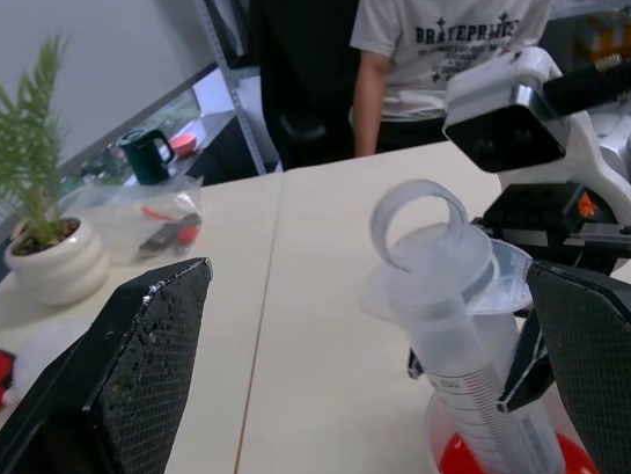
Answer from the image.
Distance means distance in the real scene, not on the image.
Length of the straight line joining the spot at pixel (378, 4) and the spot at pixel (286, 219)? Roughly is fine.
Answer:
69 cm
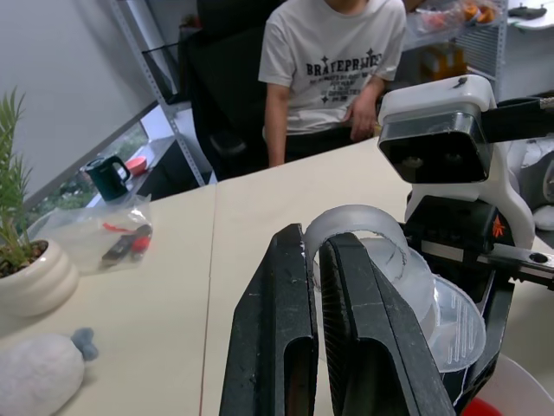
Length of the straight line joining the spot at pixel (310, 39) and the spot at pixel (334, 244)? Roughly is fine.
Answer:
105 cm
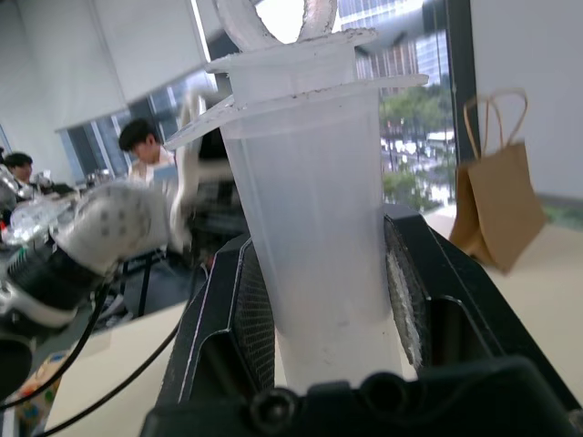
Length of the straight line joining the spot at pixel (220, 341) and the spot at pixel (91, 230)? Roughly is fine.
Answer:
25 cm
